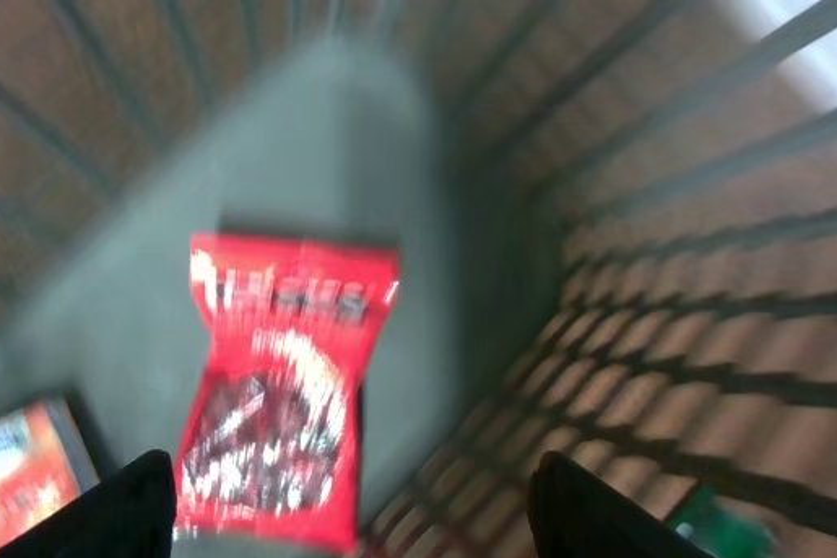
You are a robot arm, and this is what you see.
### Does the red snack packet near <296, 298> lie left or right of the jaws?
left

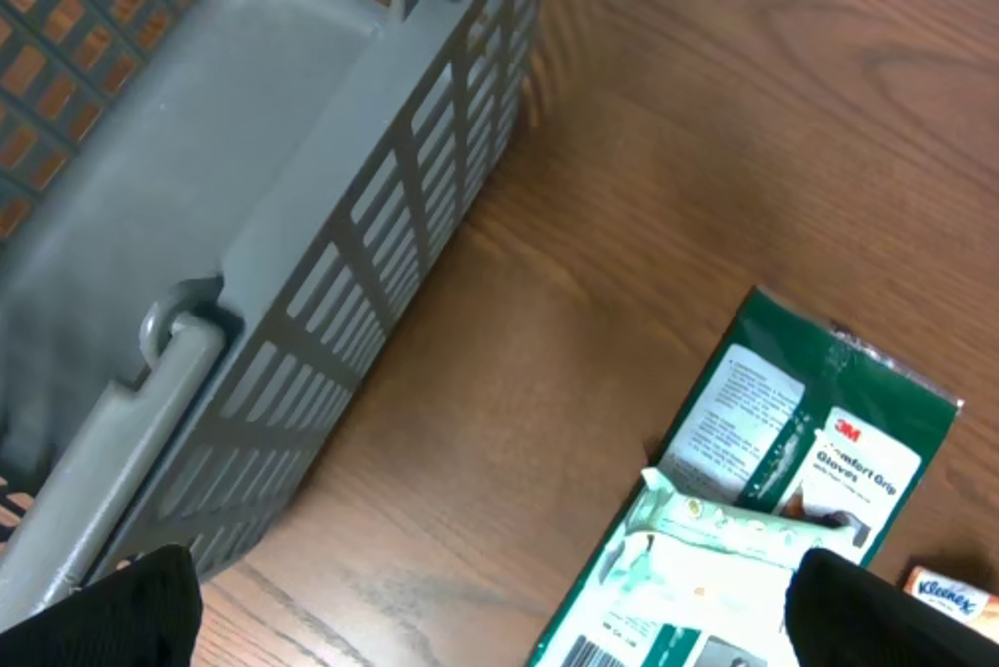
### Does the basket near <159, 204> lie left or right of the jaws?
left

